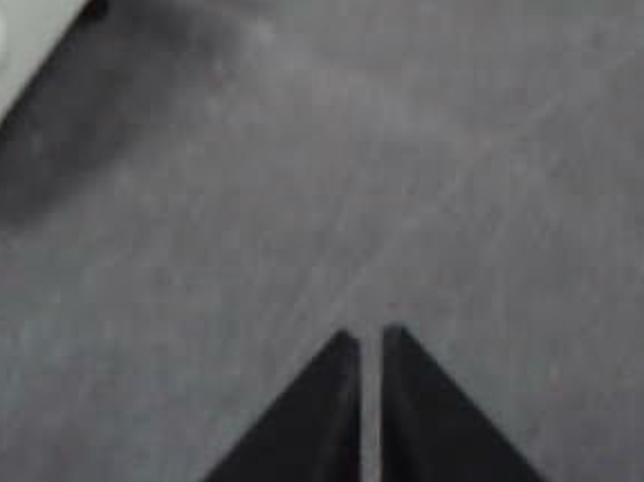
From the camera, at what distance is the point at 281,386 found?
10.93 inches

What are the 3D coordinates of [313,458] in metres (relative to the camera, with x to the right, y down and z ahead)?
(-0.001, 0.019, 0.092)

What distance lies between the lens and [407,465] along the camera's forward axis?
98 mm

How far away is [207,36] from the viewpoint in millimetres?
431

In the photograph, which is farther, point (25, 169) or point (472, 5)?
point (472, 5)

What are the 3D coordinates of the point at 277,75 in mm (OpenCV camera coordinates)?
(-18, -67, 407)

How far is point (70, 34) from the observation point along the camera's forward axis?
1.415 ft

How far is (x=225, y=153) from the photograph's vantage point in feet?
1.192

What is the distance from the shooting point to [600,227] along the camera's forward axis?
0.329m

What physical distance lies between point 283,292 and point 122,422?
6.2 centimetres

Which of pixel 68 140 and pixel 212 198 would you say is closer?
pixel 212 198

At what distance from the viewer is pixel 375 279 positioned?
31.1cm

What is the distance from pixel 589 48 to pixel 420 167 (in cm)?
11.9

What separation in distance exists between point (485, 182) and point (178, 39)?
0.522ft

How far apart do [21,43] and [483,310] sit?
0.175 meters

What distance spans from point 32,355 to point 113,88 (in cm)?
14.3

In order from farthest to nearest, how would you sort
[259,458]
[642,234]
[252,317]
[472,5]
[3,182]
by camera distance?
[472,5]
[3,182]
[642,234]
[252,317]
[259,458]

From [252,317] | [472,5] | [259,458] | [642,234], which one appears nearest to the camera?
[259,458]

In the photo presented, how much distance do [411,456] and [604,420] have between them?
187mm

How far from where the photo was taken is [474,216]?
0.335 meters

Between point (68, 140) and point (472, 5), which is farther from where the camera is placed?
point (472, 5)

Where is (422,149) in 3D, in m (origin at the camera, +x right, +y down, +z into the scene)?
(0.037, -0.033, 0.364)

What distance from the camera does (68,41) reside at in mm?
428
